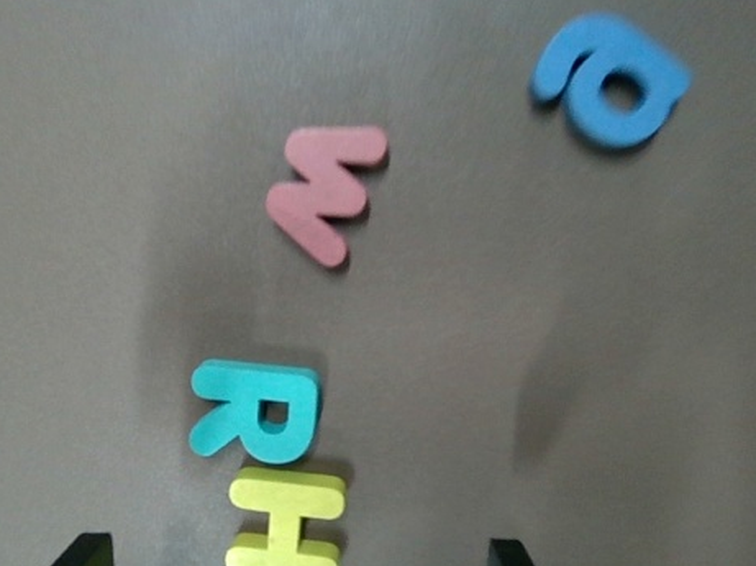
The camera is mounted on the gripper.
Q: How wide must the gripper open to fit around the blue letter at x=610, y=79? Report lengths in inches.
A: About 1.3 inches.
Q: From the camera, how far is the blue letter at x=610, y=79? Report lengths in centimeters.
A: About 15.3 centimeters.
